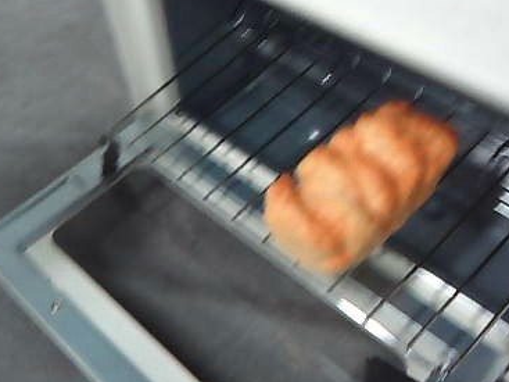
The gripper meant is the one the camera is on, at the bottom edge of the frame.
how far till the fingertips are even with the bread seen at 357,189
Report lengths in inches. 7.2 inches more.
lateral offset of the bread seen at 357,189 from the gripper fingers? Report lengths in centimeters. Close to 9.0 centimeters right.
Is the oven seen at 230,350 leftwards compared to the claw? no
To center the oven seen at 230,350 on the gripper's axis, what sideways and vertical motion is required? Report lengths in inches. The gripper should go 1.5 inches right and 5.5 inches down.
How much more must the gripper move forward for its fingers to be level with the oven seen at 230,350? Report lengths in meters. 0.234 meters or so.
